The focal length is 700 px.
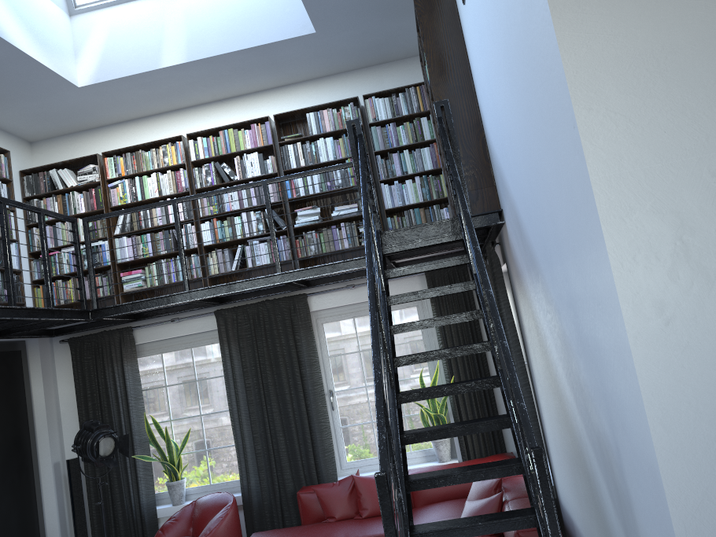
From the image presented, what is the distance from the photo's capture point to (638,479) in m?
2.29

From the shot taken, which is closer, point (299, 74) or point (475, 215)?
point (475, 215)

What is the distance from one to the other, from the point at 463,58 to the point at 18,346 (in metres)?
5.00

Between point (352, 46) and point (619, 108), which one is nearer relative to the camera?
point (619, 108)

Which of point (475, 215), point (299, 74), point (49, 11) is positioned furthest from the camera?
point (299, 74)

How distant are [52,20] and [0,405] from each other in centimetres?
348

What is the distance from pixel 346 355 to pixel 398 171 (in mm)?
1875

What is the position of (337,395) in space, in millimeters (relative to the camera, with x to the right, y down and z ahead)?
(-197, 1244, 6898)

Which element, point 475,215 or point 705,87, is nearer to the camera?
point 705,87

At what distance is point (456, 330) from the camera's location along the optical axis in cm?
658

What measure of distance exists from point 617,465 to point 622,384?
1.68ft

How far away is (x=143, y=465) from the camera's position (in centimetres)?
683

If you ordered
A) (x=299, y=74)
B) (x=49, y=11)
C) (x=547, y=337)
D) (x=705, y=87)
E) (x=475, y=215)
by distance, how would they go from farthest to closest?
(x=299, y=74)
(x=49, y=11)
(x=475, y=215)
(x=547, y=337)
(x=705, y=87)

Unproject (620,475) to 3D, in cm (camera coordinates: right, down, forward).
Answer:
(95, 75, 257)

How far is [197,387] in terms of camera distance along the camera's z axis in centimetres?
707

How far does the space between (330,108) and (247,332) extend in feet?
7.73

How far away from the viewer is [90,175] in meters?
6.99

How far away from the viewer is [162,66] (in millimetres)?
6145

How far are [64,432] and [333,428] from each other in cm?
272

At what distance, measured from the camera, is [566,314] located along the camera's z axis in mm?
3014

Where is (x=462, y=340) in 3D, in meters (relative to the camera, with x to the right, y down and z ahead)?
(0.97, 0.67, 6.56)

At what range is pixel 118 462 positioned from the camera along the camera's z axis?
271 inches

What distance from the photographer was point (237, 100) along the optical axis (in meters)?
7.13
